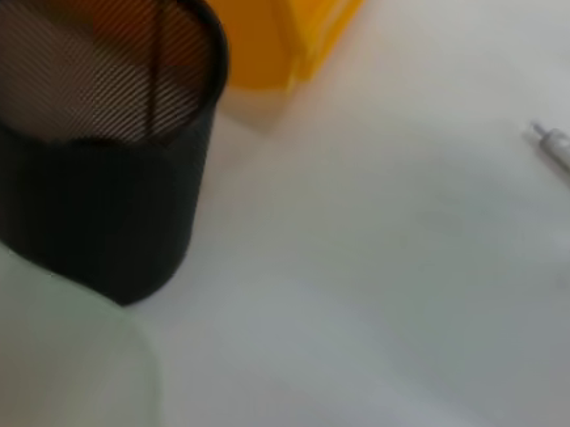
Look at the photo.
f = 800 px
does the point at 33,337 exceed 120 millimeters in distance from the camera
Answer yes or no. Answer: Yes
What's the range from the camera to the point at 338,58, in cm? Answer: Around 40.7 centimeters.
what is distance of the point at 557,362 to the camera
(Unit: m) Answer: Maybe 0.336 meters.
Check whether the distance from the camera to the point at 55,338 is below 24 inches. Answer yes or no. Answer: Yes
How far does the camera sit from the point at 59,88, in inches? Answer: The camera is 12.0 inches from the point at 59,88.
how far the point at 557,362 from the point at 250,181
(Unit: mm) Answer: The distance is about 152 millimeters.
